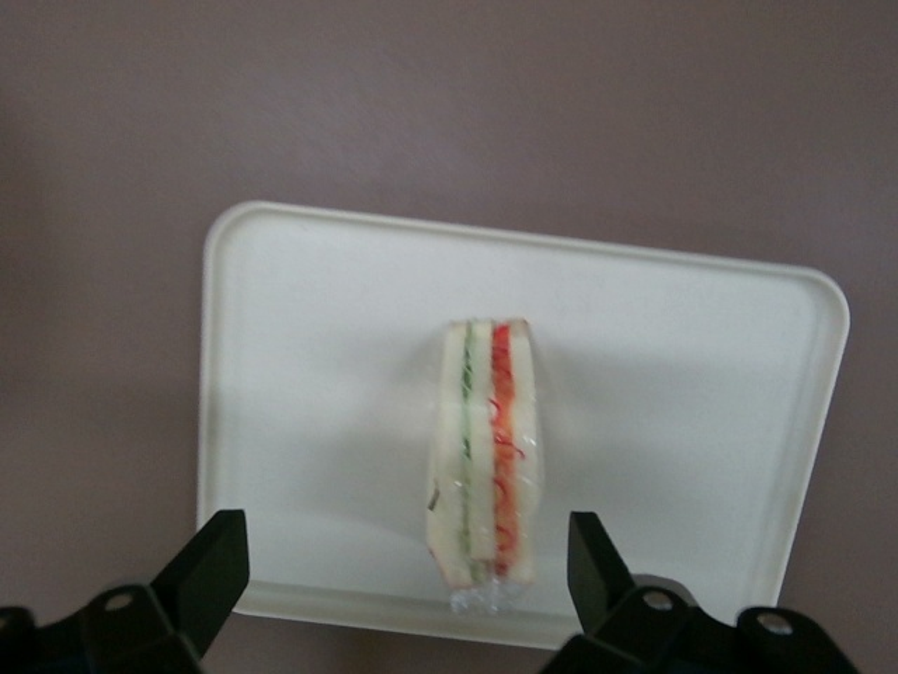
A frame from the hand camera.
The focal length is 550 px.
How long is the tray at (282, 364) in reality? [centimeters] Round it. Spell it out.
thirty-nine centimetres
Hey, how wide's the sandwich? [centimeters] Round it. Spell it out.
six centimetres
